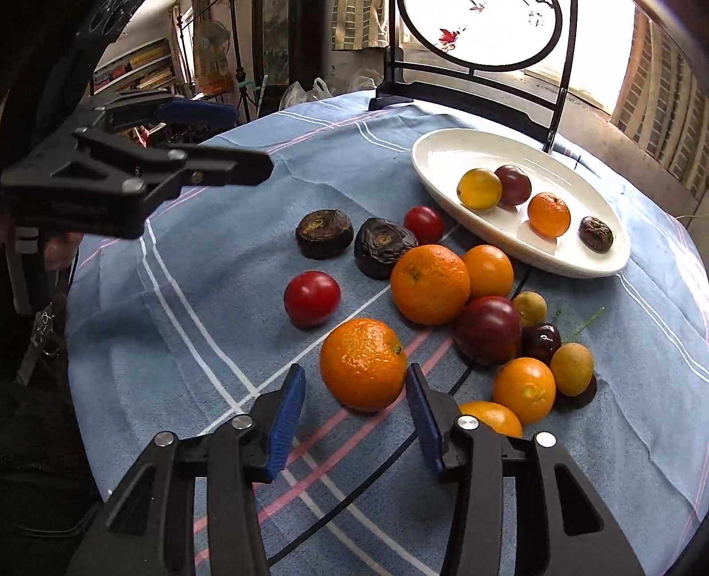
check: width of the orange @ (429, 278) < 3 centimeters? Answer: no
Which one is closer up, the small dark brown round fruit @ (515, 183) or the small yellow-orange round fruit @ (498, 417)? Answer: The small yellow-orange round fruit sits closer.
Tell me the distance from the viewpoint to the small yellow fruit @ (478, 187). Answer: Roughly 19.6 centimeters.
How far from the camera would you say the orange @ (429, 278) is? Answer: 13.6 centimeters or so.
